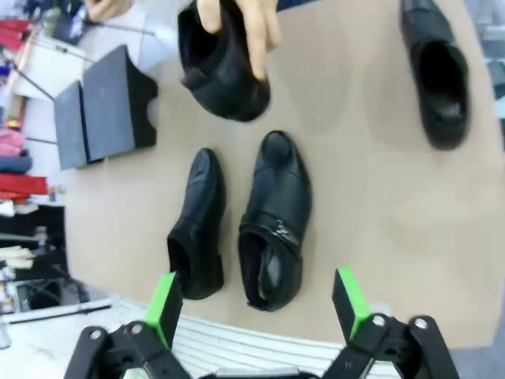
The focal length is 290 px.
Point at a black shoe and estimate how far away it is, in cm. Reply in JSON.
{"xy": [276, 217], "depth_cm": 39.5}
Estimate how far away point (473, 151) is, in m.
0.31
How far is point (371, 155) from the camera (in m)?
0.39
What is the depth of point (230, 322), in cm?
51.1
